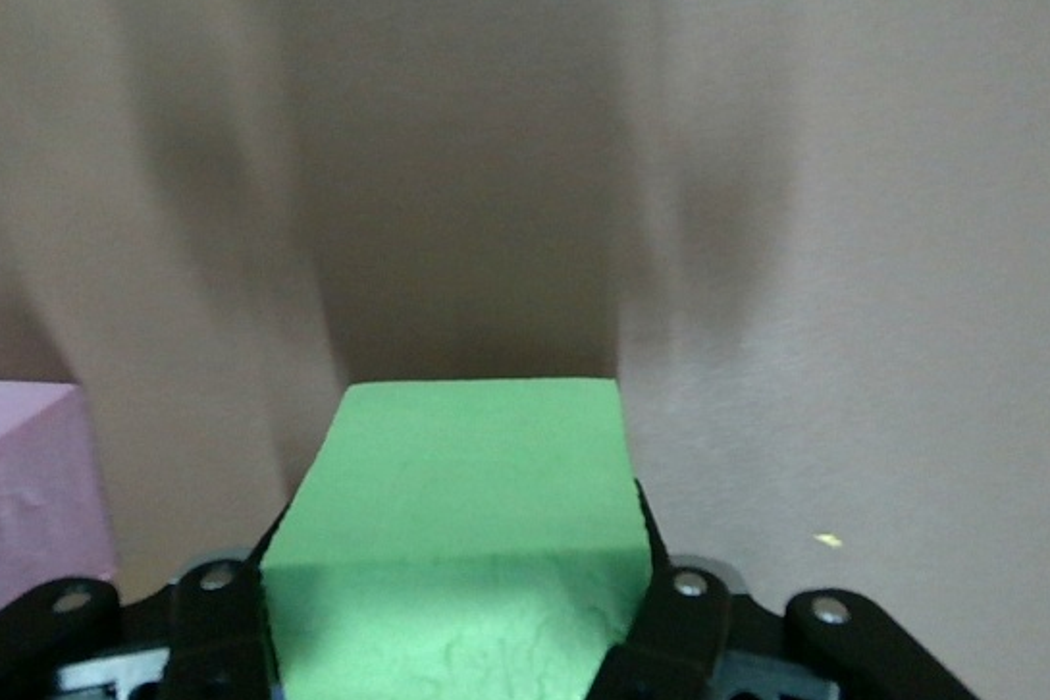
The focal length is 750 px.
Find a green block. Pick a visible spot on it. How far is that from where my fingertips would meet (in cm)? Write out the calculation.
Where the fingertips would meet: at (473, 537), depth ≈ 16.4 cm
Green block: at (457, 564), depth ≈ 10.9 cm
Forward = object depth - fingertip depth = 10.9 - 16.4 = -5.5 cm
Right of the fingertips ≈ 0.1 cm
Down from the fingertips ≈ -1.7 cm
Total distance = sqrt(forward^2 + right^2 + down^2) = sqrt((-5.5)^2 + 0.1^2 + (-1.7)^2) = 5.8 cm
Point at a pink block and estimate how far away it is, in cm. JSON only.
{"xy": [2, 515], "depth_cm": 17.2}
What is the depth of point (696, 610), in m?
0.108
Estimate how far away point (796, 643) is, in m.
0.103
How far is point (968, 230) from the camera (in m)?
0.158
